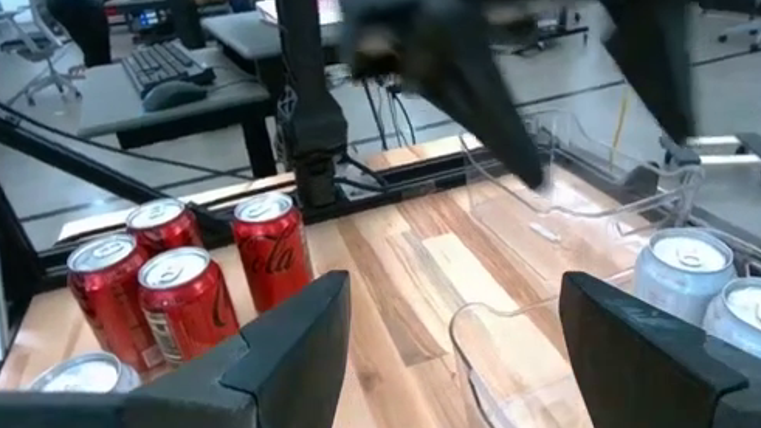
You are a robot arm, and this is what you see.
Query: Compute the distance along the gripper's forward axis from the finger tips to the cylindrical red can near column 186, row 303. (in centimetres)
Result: 24.0 cm more.
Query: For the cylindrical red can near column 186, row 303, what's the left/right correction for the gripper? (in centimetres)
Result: 18.2 cm to the left, more or less.
